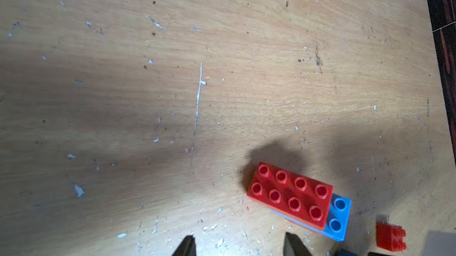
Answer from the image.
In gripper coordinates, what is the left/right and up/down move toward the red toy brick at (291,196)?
Right 0.044 m and down 0.024 m.
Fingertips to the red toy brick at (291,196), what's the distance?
Approximately 0.075 m.
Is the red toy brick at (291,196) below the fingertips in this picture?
No.
